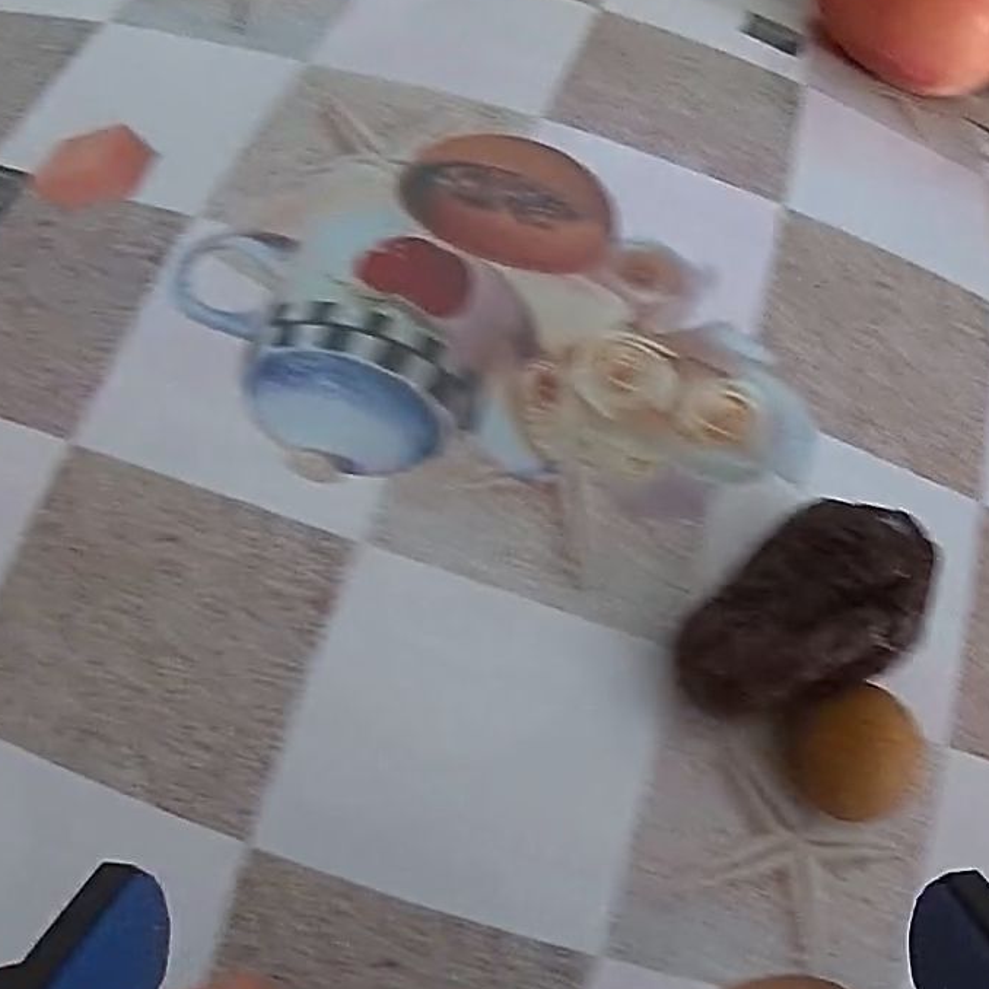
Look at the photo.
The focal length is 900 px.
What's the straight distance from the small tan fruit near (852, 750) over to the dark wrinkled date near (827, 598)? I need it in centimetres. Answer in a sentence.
The distance from the small tan fruit near (852, 750) to the dark wrinkled date near (827, 598) is 2.8 centimetres.
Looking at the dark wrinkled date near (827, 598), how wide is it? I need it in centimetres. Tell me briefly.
The dark wrinkled date near (827, 598) is roughly 3.2 centimetres across.
